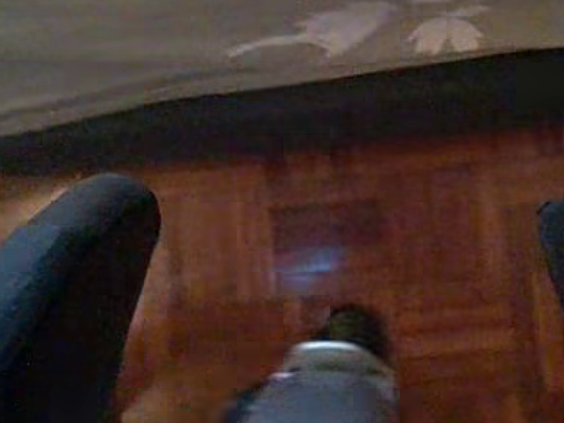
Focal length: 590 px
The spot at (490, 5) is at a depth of 33.2 cm.
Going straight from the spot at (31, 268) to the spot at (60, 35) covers 28.3 cm.
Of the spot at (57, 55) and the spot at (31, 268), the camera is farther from the spot at (57, 55).
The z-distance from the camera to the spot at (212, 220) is 69.1 cm.
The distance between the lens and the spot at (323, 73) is 40.5 cm.
